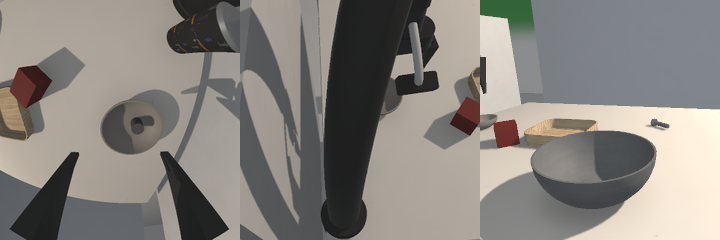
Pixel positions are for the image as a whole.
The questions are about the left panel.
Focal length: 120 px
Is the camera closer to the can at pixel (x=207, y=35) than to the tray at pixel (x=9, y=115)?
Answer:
yes
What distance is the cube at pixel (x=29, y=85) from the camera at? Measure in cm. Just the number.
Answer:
14.6
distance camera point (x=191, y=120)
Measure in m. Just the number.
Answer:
0.305
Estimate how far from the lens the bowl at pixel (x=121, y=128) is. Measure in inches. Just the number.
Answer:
9.4
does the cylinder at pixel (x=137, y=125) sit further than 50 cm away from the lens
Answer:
no
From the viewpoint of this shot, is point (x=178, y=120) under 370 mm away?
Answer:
yes
